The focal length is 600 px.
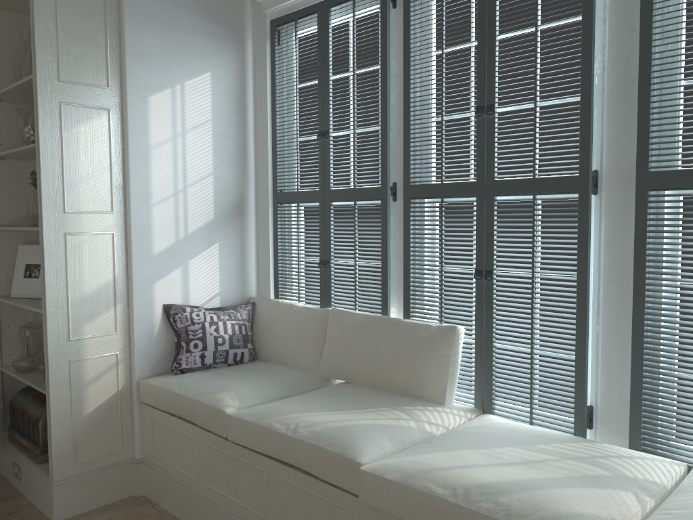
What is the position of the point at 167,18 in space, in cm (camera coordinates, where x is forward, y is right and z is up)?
(311, -93, 125)

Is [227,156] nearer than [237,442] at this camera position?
No

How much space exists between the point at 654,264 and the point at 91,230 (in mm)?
2461

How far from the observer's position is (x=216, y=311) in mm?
3277

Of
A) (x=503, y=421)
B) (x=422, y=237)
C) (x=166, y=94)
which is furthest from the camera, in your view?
(x=166, y=94)

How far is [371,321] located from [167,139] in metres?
1.43

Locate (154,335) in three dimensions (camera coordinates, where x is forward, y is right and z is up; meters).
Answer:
(3.14, -1.00, -0.39)

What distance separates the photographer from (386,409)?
2435mm

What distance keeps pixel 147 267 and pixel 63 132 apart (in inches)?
29.8

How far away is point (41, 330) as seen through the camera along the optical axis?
3.53m

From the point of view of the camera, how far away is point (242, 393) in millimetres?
2705

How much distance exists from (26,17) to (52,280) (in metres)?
1.75

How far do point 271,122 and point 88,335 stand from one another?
1.50m

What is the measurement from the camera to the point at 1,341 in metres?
3.50

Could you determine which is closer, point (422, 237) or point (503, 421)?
point (503, 421)

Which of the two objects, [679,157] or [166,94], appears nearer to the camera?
[679,157]

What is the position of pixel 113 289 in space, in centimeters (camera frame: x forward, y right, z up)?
(301, -117, -15)

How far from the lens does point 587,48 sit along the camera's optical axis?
214cm

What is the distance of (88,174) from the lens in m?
2.90

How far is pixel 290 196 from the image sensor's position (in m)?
3.32

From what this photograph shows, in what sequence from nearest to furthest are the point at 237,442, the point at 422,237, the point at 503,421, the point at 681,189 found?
the point at 681,189 → the point at 503,421 → the point at 237,442 → the point at 422,237

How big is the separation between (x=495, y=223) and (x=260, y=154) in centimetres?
163

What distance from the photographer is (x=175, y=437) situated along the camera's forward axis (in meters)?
2.87
